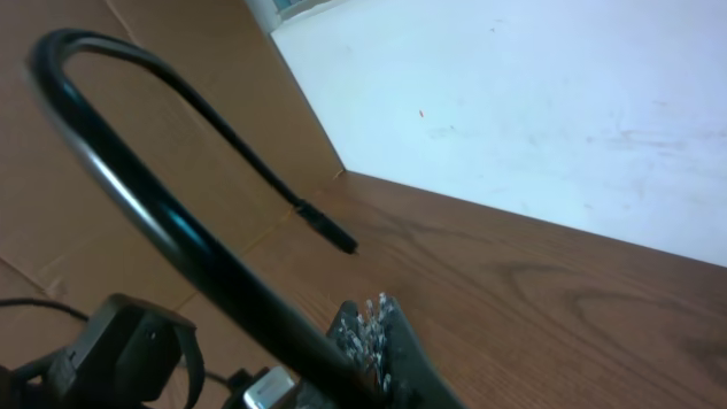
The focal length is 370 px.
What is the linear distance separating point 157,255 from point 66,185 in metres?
0.199

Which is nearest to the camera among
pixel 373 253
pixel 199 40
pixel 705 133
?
pixel 705 133

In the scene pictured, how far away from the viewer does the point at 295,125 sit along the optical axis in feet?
2.788

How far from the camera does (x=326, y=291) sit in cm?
60.4

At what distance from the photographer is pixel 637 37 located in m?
0.303

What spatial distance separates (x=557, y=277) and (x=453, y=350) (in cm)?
15.3

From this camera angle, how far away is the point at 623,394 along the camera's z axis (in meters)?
0.328

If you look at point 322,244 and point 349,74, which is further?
point 322,244

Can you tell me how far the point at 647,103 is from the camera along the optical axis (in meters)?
0.330

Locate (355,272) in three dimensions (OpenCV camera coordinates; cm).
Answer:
(-1.3, 11.1, 60.8)

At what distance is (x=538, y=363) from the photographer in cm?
37.9

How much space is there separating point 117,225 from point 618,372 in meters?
0.781

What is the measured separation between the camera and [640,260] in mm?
416

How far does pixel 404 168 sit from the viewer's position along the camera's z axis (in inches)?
27.97

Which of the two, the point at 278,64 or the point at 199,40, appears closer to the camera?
the point at 199,40

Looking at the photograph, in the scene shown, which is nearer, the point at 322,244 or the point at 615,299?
the point at 615,299

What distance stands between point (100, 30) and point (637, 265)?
859 mm

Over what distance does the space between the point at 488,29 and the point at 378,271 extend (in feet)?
1.204

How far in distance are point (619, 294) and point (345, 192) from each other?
1.813ft

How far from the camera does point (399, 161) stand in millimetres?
710

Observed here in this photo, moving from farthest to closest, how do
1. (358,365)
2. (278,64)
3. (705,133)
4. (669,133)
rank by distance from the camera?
(278,64) > (669,133) > (705,133) > (358,365)

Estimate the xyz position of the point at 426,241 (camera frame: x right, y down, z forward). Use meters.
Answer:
(0.100, 0.059, 0.592)

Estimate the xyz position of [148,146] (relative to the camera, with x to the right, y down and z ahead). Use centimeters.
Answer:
(-40.3, -10.9, 69.1)
